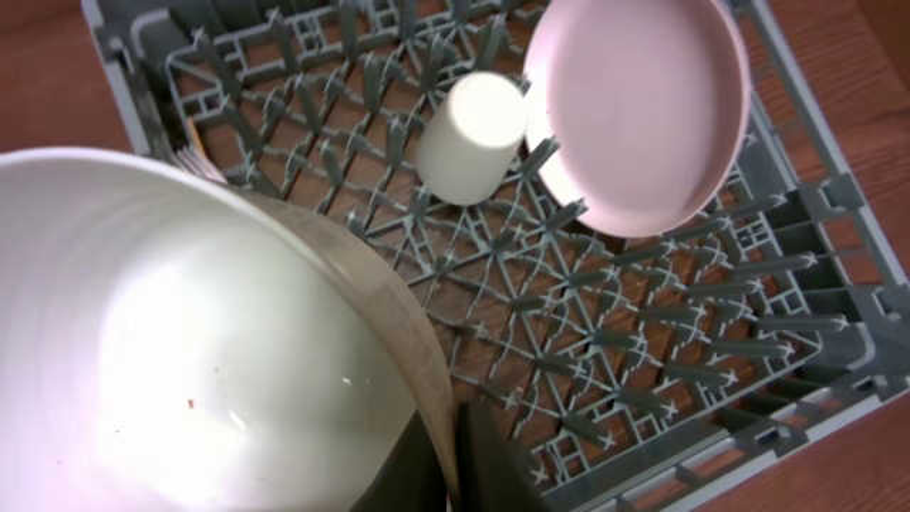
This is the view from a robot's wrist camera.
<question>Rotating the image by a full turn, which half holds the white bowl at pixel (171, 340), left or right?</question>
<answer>left</answer>
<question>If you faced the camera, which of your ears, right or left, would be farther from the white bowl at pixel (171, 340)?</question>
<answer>left</answer>
